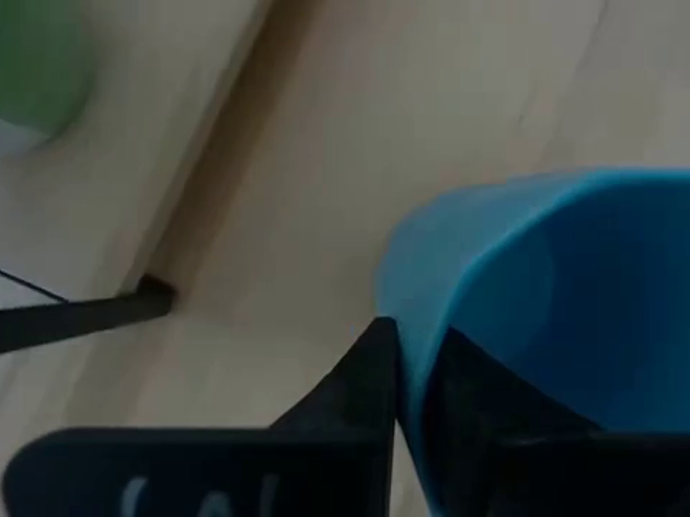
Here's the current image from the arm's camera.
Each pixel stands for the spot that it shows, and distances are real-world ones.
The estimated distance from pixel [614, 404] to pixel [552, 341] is 3.1 cm.
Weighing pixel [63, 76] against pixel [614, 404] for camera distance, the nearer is pixel [614, 404].
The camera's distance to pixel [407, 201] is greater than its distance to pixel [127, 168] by 4.4 cm.
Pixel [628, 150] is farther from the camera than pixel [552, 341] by 3.8 cm.
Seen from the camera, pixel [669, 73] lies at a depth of 18.9 cm.
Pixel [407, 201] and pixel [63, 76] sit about 12.2 cm from each other.
